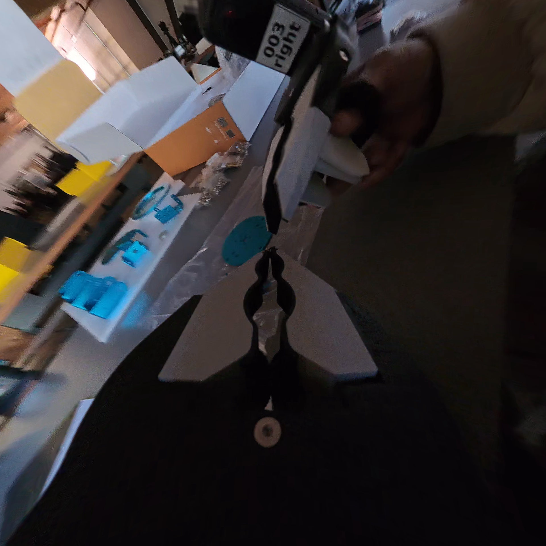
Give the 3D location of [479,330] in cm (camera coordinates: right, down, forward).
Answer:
(12.5, 3.4, 13.8)

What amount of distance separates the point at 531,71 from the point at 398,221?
0.401ft

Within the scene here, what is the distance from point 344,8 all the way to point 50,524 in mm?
3760

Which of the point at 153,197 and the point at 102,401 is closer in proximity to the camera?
the point at 102,401

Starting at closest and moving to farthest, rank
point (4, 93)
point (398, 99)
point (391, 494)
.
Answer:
point (391, 494), point (398, 99), point (4, 93)

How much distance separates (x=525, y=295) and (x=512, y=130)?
145mm

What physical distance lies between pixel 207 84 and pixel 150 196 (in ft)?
1.387

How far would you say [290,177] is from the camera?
0.132m

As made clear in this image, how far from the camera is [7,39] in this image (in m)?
0.825

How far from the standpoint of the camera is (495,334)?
5.25 inches

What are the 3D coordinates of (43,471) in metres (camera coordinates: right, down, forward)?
(-0.272, 0.235, 0.271)

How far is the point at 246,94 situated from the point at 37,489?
2.234 feet

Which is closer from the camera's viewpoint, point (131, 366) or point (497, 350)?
point (131, 366)

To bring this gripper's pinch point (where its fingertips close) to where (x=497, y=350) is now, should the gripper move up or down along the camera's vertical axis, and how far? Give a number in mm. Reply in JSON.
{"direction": "down", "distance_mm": 58}

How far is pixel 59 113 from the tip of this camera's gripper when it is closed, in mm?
1405

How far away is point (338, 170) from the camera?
0.484 ft

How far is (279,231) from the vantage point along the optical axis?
282 mm

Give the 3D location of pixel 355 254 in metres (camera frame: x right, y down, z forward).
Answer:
(0.075, -0.016, 0.209)

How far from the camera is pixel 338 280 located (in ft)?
0.668

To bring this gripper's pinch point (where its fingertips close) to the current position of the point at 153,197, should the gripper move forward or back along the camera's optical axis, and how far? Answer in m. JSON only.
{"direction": "forward", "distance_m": 0.396}

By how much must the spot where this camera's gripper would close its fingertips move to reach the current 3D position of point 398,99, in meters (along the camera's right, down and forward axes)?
(0.094, -0.115, 0.019)

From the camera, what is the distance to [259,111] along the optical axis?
0.507 metres

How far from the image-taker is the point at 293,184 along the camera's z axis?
0.131 metres

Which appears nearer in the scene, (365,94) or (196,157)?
(365,94)

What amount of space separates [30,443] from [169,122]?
2.385 ft

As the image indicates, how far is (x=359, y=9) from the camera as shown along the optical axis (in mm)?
448

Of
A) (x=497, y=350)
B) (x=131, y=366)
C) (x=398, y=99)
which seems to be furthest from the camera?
(x=398, y=99)
